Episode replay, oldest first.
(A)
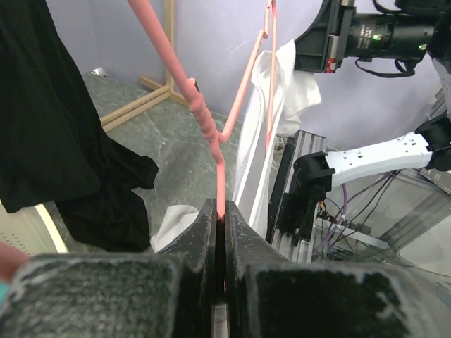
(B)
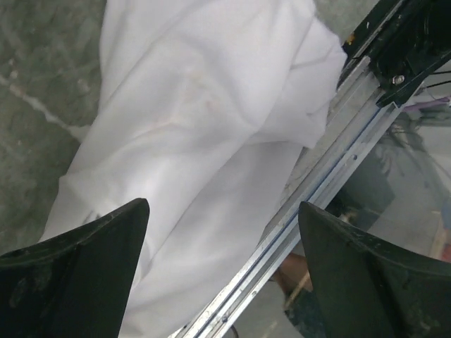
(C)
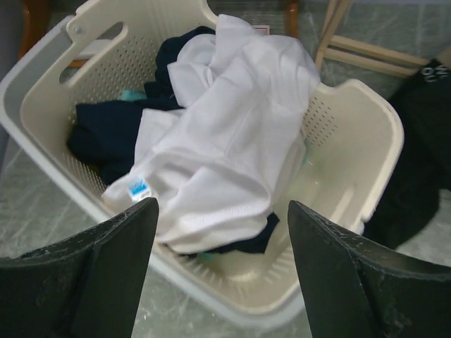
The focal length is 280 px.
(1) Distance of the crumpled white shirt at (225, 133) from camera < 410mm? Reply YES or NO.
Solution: YES
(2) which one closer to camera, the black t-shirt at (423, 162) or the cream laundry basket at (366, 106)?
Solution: the cream laundry basket
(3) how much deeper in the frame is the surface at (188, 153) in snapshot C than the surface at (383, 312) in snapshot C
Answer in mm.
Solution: about 220mm
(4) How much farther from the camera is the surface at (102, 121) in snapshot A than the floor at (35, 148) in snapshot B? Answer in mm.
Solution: 496mm
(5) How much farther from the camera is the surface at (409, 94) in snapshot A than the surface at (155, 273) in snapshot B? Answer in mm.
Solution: 440mm
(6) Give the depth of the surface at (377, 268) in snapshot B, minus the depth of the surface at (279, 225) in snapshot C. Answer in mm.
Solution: -353mm
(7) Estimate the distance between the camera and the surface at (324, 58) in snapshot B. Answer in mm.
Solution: about 265mm
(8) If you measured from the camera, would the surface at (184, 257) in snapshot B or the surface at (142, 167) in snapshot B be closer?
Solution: the surface at (142, 167) in snapshot B
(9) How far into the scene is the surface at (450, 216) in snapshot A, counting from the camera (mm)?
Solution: about 898mm
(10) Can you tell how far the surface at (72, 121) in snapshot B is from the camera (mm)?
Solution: about 226mm
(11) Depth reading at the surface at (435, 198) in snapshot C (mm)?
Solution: about 441mm
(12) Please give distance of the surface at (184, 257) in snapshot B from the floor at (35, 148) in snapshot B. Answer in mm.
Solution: about 159mm
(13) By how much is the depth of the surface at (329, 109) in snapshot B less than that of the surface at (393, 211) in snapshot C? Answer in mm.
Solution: 114mm
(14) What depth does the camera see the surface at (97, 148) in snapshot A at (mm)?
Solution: about 647mm
